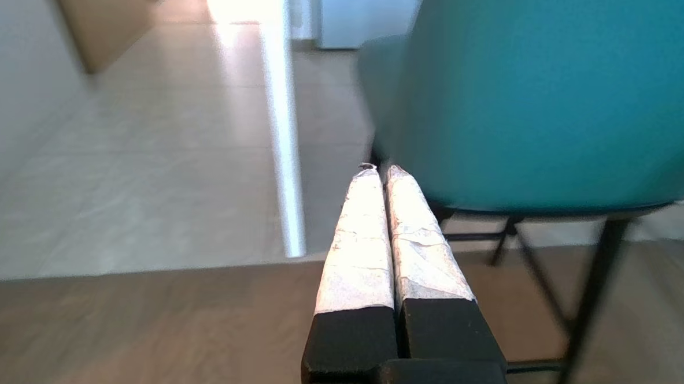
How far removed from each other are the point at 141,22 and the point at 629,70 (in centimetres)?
308.1

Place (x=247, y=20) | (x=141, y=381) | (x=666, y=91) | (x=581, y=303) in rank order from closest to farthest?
(x=666, y=91) → (x=581, y=303) → (x=141, y=381) → (x=247, y=20)

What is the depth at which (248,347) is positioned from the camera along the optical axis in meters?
0.867

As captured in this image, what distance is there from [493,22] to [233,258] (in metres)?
0.966

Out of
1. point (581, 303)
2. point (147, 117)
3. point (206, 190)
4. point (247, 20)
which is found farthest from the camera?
point (247, 20)

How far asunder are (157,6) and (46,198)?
8.583 ft

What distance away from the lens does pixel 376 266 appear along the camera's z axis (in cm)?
8.4

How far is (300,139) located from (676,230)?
4.467 feet

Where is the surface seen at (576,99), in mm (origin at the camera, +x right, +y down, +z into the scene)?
(184, -72, 289)

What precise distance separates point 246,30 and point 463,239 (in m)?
2.392

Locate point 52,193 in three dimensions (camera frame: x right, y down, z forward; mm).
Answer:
(-993, 6, 1292)

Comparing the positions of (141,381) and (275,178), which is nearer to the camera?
(141,381)

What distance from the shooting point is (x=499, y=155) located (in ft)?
1.115

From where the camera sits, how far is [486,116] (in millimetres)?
314

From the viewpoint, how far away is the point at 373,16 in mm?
2324

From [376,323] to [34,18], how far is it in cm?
203.0

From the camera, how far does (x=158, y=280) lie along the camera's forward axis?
39.71 inches

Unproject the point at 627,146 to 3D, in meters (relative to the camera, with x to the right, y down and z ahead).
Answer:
(0.252, -0.040, 0.325)

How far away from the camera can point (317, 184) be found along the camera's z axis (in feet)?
4.420

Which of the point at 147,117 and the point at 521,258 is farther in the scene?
the point at 147,117

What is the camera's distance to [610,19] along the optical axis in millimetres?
243

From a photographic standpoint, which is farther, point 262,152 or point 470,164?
point 262,152

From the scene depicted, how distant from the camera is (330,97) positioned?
1.886m
